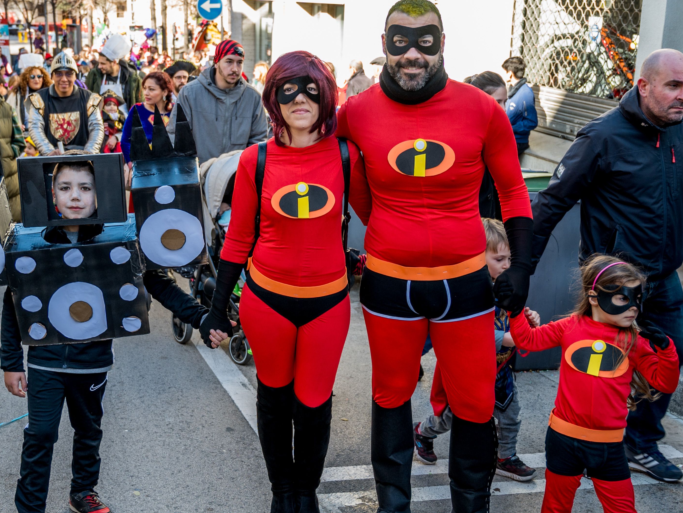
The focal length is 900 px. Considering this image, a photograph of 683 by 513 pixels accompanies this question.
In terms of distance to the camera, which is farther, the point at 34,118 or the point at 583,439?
the point at 34,118

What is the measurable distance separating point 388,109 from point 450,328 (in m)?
0.90

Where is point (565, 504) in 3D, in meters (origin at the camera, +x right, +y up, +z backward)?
(0.88, -0.97, -3.55)

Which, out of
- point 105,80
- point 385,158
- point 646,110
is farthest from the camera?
point 105,80

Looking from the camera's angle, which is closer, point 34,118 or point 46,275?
point 46,275

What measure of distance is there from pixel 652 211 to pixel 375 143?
60.5 inches

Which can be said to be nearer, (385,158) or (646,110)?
(385,158)

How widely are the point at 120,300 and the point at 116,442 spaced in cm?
161

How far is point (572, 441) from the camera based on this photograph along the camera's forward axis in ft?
11.6

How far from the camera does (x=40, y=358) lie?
3.71 meters

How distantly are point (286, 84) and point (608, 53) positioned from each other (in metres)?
7.31

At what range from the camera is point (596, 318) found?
3577 millimetres

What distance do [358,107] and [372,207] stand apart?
42cm

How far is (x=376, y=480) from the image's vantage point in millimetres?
3969

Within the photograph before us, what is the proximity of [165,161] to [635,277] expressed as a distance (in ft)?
6.39

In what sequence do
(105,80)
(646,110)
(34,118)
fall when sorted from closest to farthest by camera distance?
1. (646,110)
2. (34,118)
3. (105,80)

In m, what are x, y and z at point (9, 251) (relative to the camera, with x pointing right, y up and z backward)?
(-1.30, 0.02, -3.47)

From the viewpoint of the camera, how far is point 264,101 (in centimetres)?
361

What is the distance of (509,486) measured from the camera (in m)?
4.47

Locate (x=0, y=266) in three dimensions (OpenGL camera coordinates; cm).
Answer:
(-136, -4, -354)

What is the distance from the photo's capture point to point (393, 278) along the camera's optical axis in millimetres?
3564

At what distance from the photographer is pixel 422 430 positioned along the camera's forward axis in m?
4.68

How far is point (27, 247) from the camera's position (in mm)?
3504
